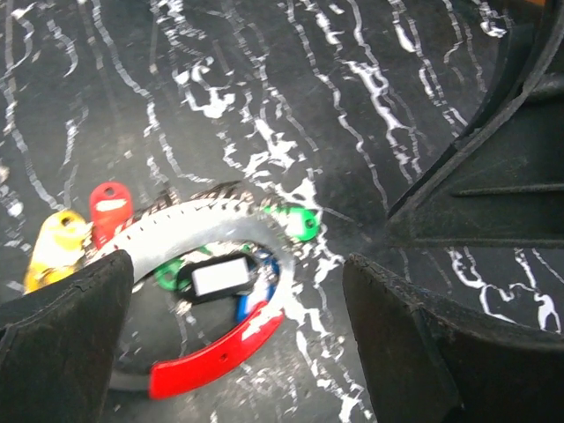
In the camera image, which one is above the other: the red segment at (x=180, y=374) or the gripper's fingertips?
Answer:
The gripper's fingertips.
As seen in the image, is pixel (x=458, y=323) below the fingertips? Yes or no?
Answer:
Yes.
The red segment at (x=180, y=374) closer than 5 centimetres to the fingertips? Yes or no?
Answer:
No.
